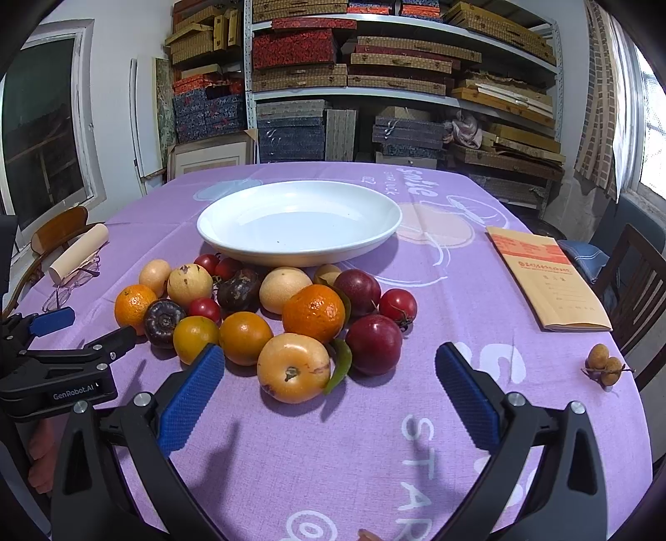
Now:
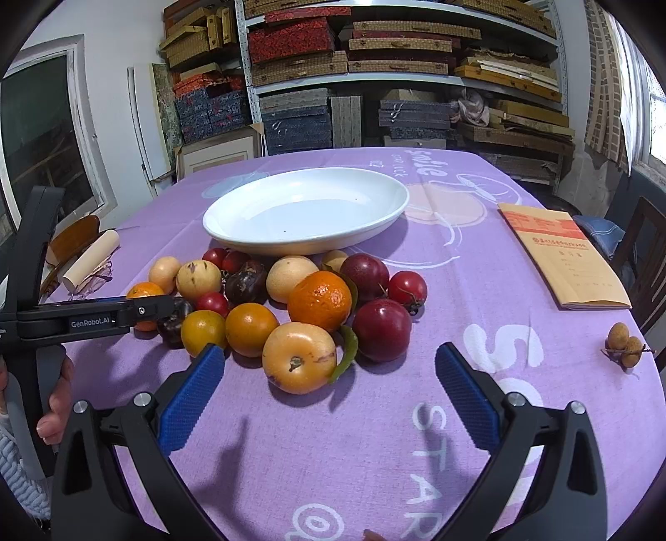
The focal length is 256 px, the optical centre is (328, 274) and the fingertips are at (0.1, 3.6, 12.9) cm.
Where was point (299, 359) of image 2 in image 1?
[295, 369]
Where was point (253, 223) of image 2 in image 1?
[247, 231]
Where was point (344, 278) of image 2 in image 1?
[339, 292]
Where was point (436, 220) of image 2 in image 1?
[425, 240]
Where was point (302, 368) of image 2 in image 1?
[298, 379]
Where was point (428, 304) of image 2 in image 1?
[417, 321]
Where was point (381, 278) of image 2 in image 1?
[374, 294]
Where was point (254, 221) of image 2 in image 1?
[248, 228]
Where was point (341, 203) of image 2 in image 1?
[333, 217]
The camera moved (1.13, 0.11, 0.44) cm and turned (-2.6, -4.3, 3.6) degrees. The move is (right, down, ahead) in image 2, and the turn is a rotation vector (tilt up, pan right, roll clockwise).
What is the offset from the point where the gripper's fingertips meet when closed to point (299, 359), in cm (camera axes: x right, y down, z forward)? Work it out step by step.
Same point in image 1: (295, 369)
Lens distortion: small
Without the rotation = (295, 369) rotated by (2.6, 4.3, -3.6) degrees = (320, 357)
Disparity in x = 320 - 299 = 21 px
Pixels from centre = 320 - 328 = -8 px
Depth = (focal length * move right - pixels from centre * move ahead) / disparity = (256 * 1.13 - (-8) * 0.44) / 21 = (289.28 - (-3.52)) / 21 = 292.8 / 21 = 13.9 cm
Right of the camera ~ -1.6 cm
Down from the camera ~ 4.8 cm
Offset = (right, down, depth) - fingertips = (-1.6, 4.8, 13.9) - (0.1, 3.6, 12.9) = (-1.7, 1.2, 1.0) cm
Between the fingers? maybe
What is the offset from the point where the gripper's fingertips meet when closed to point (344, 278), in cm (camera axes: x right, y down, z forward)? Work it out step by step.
Same point in image 1: (339, 292)
Lens distortion: small
Without the rotation = (339, 292) rotated by (2.6, 4.3, -3.6) degrees = (359, 279)
Disparity in x = 359 - 344 = 15 px
Pixels from centre = 359 - 328 = 31 px
Depth = (focal length * move right - pixels from centre * move ahead) / disparity = (256 * 1.13 - 31 * 0.44) / 15 = (289.28 - 13.64) / 15 = 275.64 / 15 = 18.4 cm
Right of the camera = (x - centre x) * depth / focal length = (344 - 328) * 18.4 / 256 = 1.1 cm
Down from the camera = (y - centre y) * depth / focal length = (278 - 274) * 18.4 / 256 = 0.3 cm
Offset = (right, down, depth) - fingertips = (1.1, 0.3, 18.4) - (0.1, 3.6, 12.9) = (1.0, -3.3, 5.5) cm
Between the fingers? no
